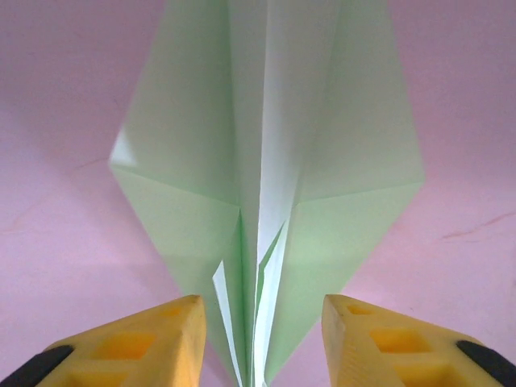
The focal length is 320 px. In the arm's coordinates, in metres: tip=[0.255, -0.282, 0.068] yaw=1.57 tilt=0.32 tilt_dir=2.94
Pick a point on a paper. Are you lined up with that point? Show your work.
Paper: at (266, 163)
Spot straight below the gripper: (256, 260)
Error right in the image ~ 0.006 m
Error up in the image ~ 0.042 m
Image right, in the arm's axes = (cos(yaw), sin(yaw)) = (cos(1.57), sin(1.57)) = (0.001, 1.000)
Image up, in the arm's axes = (-sin(yaw), cos(yaw)) = (-1.000, 0.001)
Move = error right * image right + error up * image up = 0.006 * (0.001, 1.000) + 0.042 * (-1.000, 0.001) = (-0.042, 0.006) m
Goal = tip + move = (0.255, -0.282) + (-0.042, 0.006) = (0.213, -0.276) m
Length of the move = sqrt((-0.042)**2 + 0.006**2) = 0.042 m
Lined up (within 0.02 m)? 0.042 >= 0.02, so no
